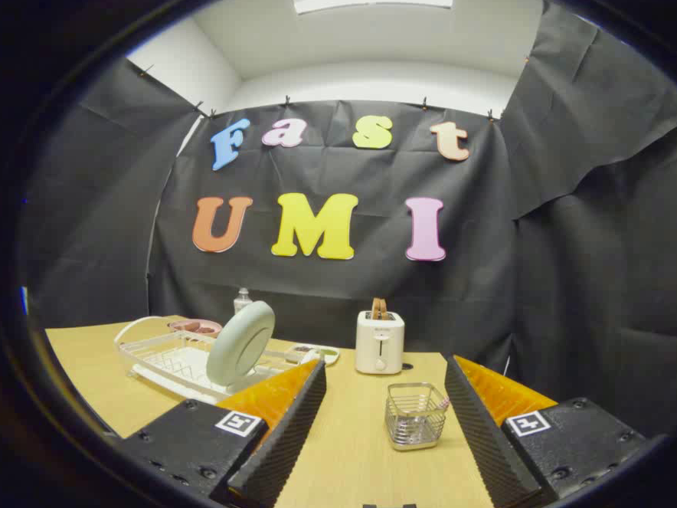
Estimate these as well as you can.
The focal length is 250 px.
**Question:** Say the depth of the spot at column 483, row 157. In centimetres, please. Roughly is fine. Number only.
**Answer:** 95

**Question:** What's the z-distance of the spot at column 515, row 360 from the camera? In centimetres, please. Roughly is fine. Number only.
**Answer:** 72

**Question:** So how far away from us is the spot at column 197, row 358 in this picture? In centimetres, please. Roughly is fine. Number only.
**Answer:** 50

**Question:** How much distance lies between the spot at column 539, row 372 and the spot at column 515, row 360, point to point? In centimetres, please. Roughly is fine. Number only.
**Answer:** 19

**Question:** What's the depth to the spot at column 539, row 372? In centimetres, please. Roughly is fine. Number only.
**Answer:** 53

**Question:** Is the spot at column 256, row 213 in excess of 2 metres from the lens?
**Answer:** No.

